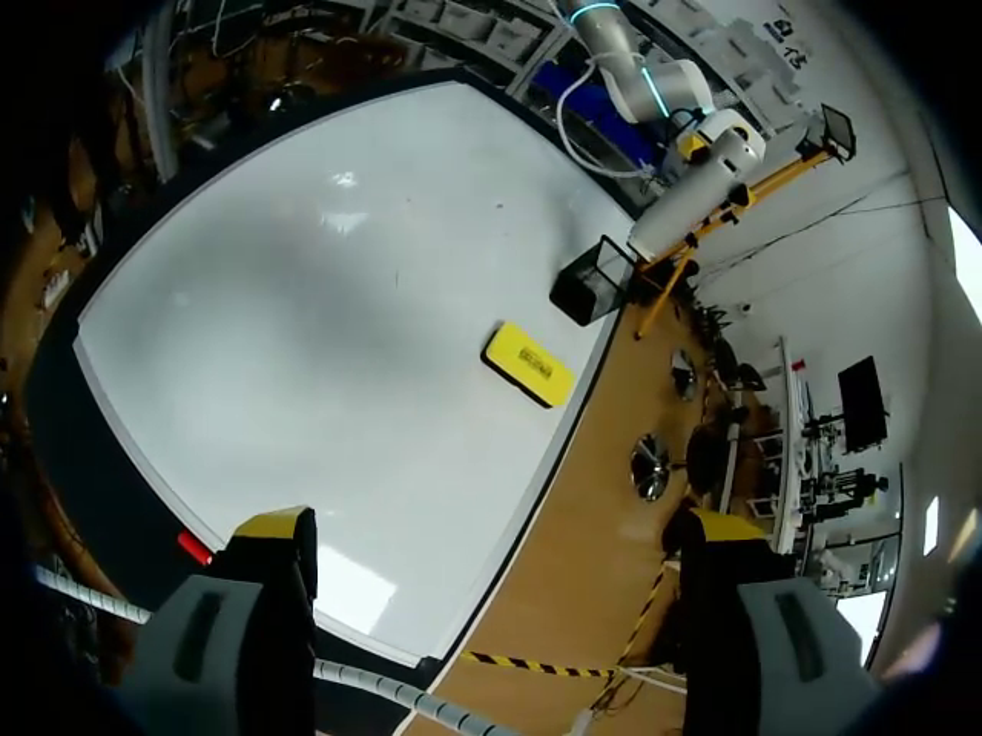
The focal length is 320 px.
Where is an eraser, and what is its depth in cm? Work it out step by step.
Pixel: (530, 364)
Endpoints: (491, 337), (569, 395)
Size in pixels = √((569 - 491)² + (395 - 337)²) = 97 px
True size ≈ 11.4 cm
Distance from the camera = focal length · true size / size in pixels = 320 · 11.4 / 97 = 37.6 cm
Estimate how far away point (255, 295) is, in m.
0.255
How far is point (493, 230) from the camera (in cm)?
42.6
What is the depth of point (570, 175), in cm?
57.8
